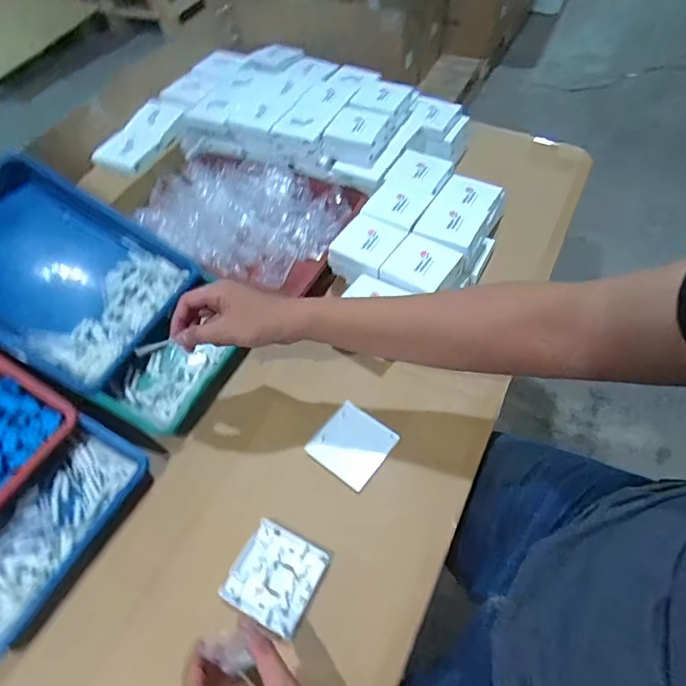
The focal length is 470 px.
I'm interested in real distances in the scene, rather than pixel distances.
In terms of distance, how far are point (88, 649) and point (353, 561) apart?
28.1 centimetres

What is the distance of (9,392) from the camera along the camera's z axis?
1.870ft

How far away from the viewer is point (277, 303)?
0.505 m

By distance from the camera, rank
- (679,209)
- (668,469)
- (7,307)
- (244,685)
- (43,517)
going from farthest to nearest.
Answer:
(679,209), (668,469), (7,307), (43,517), (244,685)

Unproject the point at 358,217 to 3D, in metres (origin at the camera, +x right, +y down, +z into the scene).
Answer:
(0.024, -0.191, 0.723)

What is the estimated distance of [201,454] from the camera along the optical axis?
1.971 feet

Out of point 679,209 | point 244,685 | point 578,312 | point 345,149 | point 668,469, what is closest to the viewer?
point 578,312

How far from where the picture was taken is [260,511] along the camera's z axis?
0.568 m

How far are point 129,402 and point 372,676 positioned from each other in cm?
42.9

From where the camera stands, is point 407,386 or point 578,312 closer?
point 578,312

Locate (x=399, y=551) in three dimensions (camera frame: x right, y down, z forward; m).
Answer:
(0.065, 0.237, 0.540)

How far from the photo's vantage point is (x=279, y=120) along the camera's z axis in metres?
0.799

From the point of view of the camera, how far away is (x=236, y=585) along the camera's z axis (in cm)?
50.0

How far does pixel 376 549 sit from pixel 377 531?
0.064 feet

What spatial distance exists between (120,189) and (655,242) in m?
1.667

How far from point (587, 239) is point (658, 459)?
0.808 metres

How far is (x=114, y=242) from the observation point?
0.709m

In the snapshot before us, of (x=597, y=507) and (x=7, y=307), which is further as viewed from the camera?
(x=7, y=307)

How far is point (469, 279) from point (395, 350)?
284 mm

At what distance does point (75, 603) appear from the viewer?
508 millimetres

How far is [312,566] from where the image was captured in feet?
1.671

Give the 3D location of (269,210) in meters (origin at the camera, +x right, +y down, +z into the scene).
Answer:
(-0.124, -0.224, 0.803)

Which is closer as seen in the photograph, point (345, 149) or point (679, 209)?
point (345, 149)
